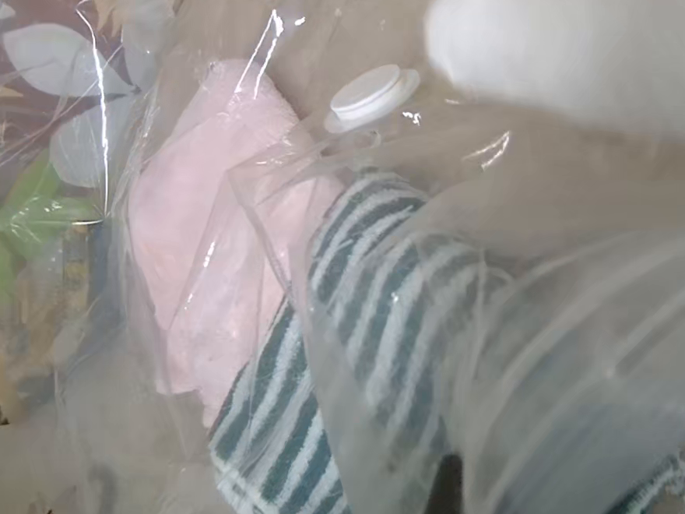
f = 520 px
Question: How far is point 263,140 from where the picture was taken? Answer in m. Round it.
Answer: About 0.34 m.

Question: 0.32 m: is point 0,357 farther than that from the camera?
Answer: Yes.

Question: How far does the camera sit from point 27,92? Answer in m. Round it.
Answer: About 0.57 m.

